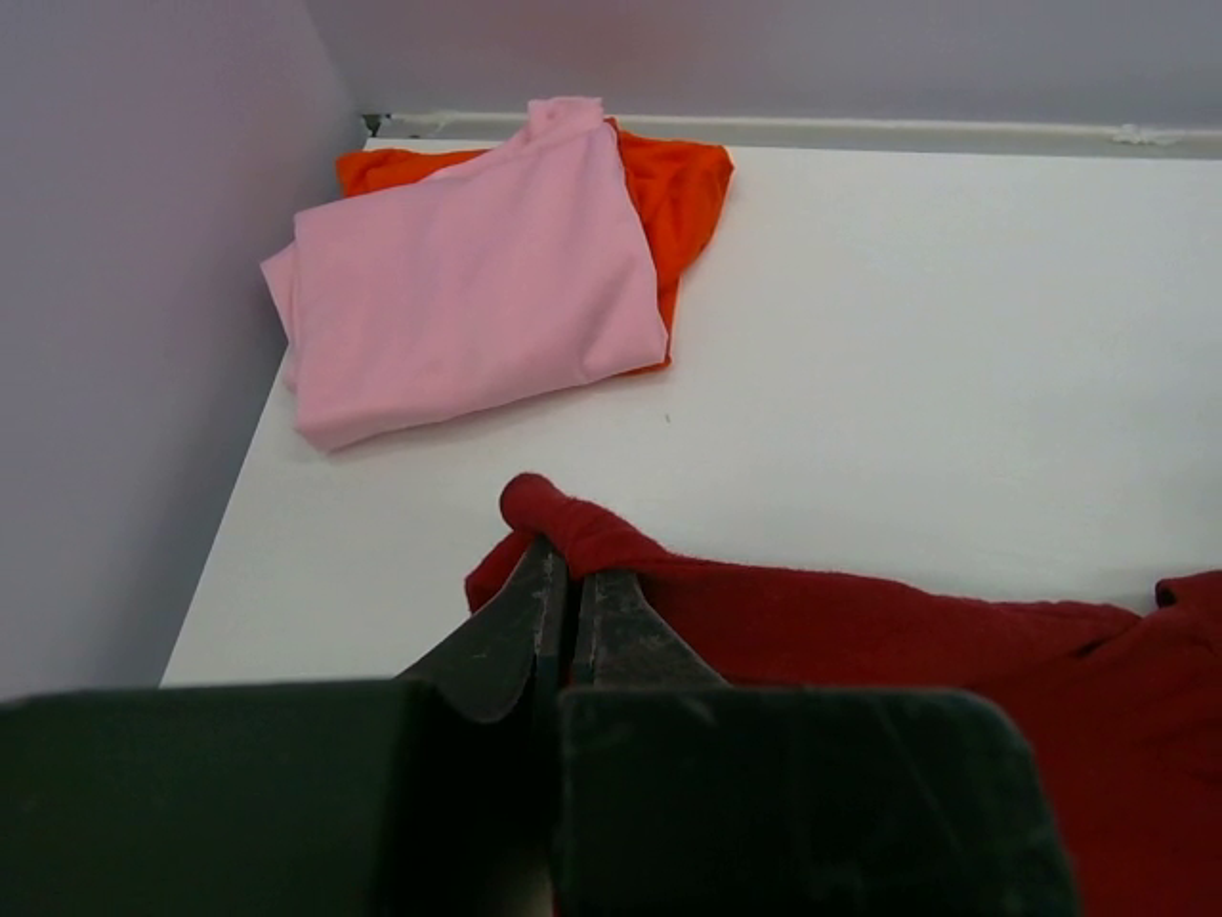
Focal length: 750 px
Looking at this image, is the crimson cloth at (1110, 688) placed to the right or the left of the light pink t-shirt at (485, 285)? Right
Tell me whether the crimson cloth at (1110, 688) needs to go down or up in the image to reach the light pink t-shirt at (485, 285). Up
